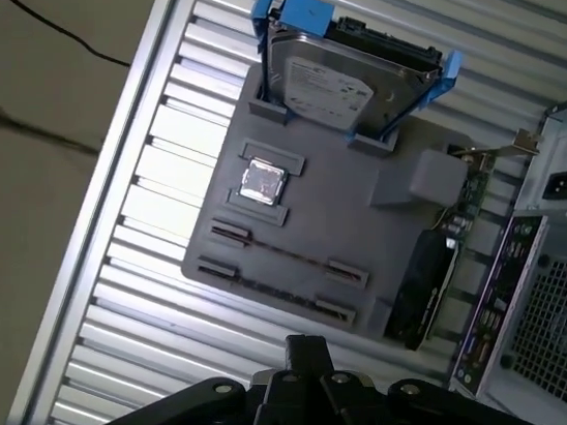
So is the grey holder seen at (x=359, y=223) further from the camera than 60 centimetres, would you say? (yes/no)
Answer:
No.
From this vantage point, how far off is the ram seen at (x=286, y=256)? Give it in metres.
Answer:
Roughly 0.370 metres.
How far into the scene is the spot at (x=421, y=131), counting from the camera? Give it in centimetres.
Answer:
Roughly 37.8 centimetres.
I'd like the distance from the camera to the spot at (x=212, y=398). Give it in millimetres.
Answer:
Roughly 99 millimetres.
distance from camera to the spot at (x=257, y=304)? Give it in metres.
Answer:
Roughly 0.375 metres.
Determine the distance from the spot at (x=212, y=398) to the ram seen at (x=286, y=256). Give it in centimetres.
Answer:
Roughly 27.2 centimetres.
